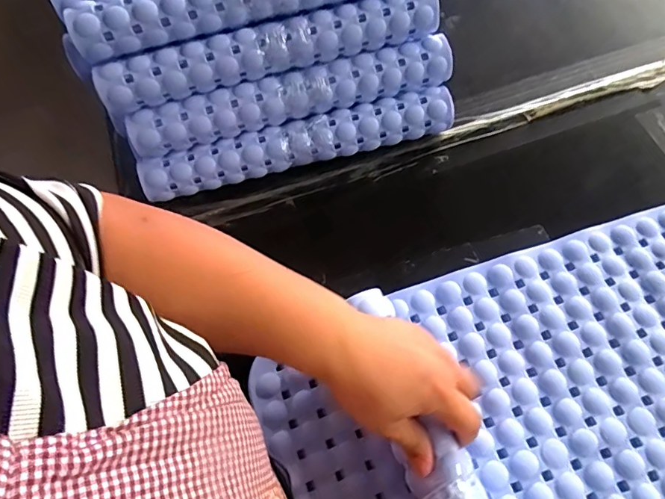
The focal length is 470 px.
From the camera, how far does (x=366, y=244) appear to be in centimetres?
53.4

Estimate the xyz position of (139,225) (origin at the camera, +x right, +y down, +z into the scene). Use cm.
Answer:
(-13.5, -1.6, 33.4)

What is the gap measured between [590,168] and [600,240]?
11.3 centimetres

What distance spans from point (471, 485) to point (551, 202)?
0.330m

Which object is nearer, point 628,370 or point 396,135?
point 628,370

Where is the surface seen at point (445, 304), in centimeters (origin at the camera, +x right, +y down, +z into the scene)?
(11.4, 5.5, 47.2)

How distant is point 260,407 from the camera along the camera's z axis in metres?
0.448

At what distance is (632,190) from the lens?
539 mm

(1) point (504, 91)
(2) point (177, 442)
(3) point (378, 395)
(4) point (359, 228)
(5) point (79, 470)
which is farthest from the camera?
(1) point (504, 91)

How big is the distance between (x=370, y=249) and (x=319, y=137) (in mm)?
143

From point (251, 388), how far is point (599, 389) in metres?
0.323

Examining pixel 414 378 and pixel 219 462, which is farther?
pixel 414 378

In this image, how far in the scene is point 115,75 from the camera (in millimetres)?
480

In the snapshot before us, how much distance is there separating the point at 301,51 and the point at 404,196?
0.644 ft

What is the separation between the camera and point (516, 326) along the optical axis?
457 millimetres

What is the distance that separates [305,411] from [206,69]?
35.9cm

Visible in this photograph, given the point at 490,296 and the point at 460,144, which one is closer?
the point at 490,296

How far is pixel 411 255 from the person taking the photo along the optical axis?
0.525 m

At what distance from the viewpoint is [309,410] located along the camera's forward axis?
1.443 feet

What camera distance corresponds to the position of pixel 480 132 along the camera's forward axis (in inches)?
23.44

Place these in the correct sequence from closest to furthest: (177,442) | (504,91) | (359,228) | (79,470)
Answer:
(79,470) < (177,442) < (359,228) < (504,91)

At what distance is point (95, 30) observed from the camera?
0.468m

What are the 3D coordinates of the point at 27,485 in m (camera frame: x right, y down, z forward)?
(-0.107, 0.082, 0.168)
